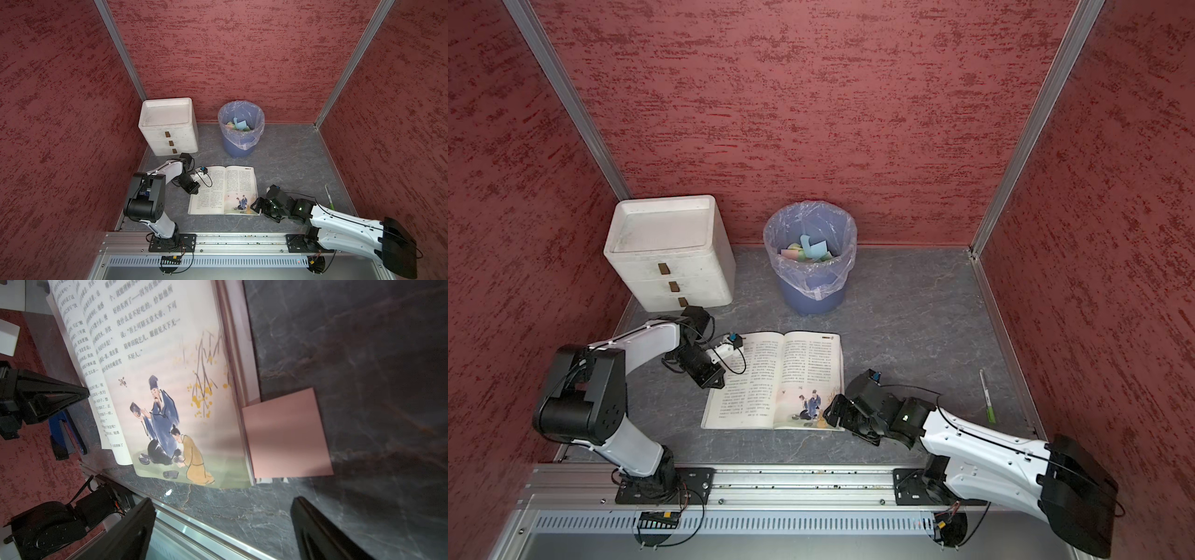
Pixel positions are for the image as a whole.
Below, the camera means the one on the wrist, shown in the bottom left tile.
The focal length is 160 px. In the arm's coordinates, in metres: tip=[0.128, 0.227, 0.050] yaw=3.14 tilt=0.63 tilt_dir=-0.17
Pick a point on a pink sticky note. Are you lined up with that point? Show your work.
Pink sticky note: pixel (286, 435)
Where the gripper would land if lowered straight down: (251, 470)
Error right in the image ≈ 0.021 m
Error up in the image ≈ 0.034 m
Image right, in the arm's axes = (cos(yaw), sin(yaw)) = (cos(3.14), sin(3.14)) = (-1.000, 0.002)
Image up, in the arm's axes = (-sin(yaw), cos(yaw)) = (-0.002, -1.000)
Move = error right × image right + error up × image up = 0.021 × (-1.000, 0.002) + 0.034 × (-0.002, -1.000) = (-0.021, -0.034) m
New position = tip + move = (0.128, 0.227) + (-0.021, -0.034) = (0.107, 0.193) m
Length of the move = √((-0.021)² + (-0.034)²) = 0.040 m
Lined up (within 0.02 m)? 0.040 ≥ 0.02, so no
